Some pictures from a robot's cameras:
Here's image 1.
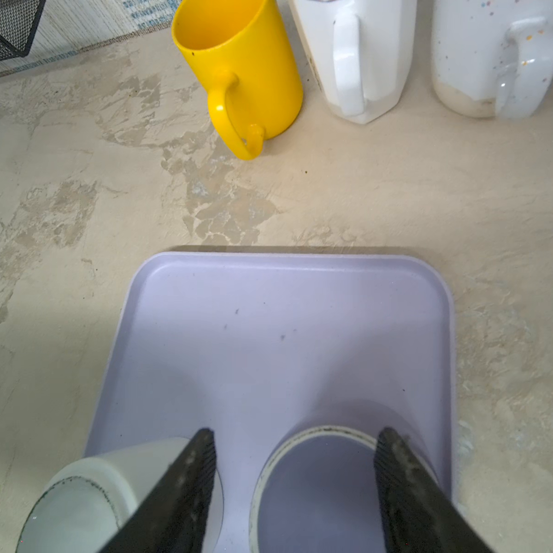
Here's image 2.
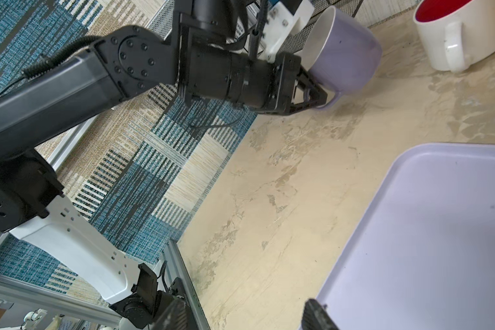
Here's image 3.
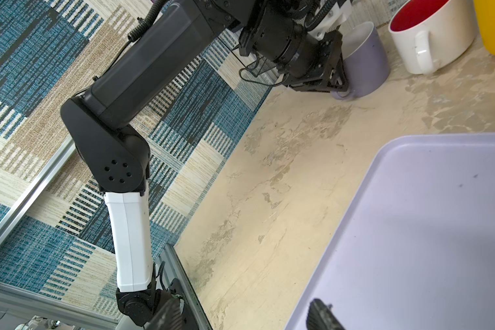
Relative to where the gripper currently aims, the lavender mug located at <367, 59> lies 215 mm to the right and 101 mm up.
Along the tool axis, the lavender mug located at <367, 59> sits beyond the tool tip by 362 mm.
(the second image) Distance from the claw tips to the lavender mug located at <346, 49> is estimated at 326 mm.
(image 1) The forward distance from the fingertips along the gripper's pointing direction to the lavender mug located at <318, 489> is 16 mm.
